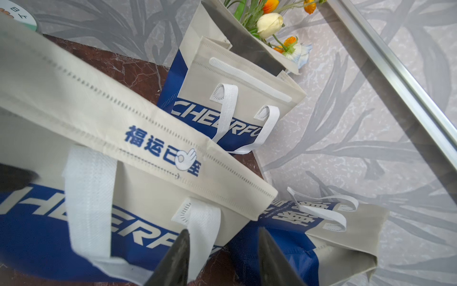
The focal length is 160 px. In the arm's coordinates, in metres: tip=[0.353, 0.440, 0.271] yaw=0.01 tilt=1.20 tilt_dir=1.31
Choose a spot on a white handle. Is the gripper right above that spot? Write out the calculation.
White handle: at (89, 172)
Spot straight below the gripper: (197, 243)
Error right in the image ≈ -0.079 m
Error up in the image ≈ 0.030 m
Image right, in the arm's axes = (cos(yaw), sin(yaw)) = (cos(0.01), sin(0.01)) = (1.000, 0.010)
Image up, in the arm's axes = (-sin(yaw), cos(yaw)) = (-0.010, 1.000)
Move = error right × image right + error up × image up = -0.079 × (1.000, 0.010) + 0.030 × (-0.010, 1.000) = (-0.079, 0.029) m
Goal = tip + move = (0.353, 0.440) + (-0.079, 0.029) = (0.274, 0.469) m
Length of the move = √((-0.079)² + 0.029²) = 0.084 m
Lined up (within 0.02 m)? 0.084 ≥ 0.02, so no
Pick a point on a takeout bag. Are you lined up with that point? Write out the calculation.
Takeout bag: at (230, 90)
Spot straight below the gripper: (197, 243)
Error right in the image ≈ 0.025 m
Error up in the image ≈ 0.172 m
Image right, in the arm's axes = (cos(yaw), sin(yaw)) = (cos(0.01), sin(0.01)) = (1.000, 0.010)
Image up, in the arm's axes = (-sin(yaw), cos(yaw)) = (-0.010, 1.000)
Move = error right × image right + error up × image up = 0.025 × (1.000, 0.010) + 0.172 × (-0.010, 1.000) = (0.023, 0.172) m
Goal = tip + move = (0.353, 0.440) + (0.023, 0.172) = (0.376, 0.612) m
Length of the move = √(0.023² + 0.172²) = 0.174 m
Lined up (within 0.02 m)? 0.174 ≥ 0.02, so no
